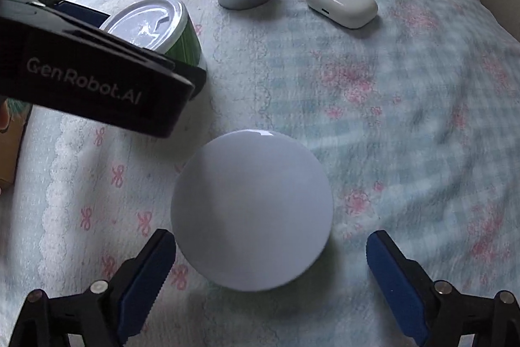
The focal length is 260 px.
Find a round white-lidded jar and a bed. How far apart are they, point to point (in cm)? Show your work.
Round white-lidded jar: pixel (251, 212), depth ≈ 10.1 cm
Bed: pixel (436, 150), depth ≈ 14.0 cm
Difference in the image plane ≈ 11.7 cm
Depth difference = 14.0 - 10.1 = 3.9 cm
Straight-line distance = √(difference in the image plane² + depth difference²) = √(11.7² + 3.9²) = 12.3 cm
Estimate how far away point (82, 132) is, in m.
0.163
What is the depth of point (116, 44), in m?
0.065
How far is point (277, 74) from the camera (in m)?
0.166
